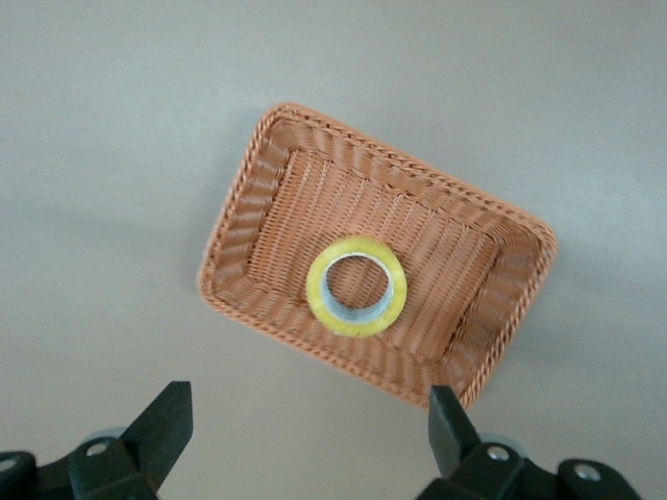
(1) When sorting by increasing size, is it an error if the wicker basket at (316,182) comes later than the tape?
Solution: No.
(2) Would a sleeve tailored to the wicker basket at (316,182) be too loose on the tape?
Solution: Yes.
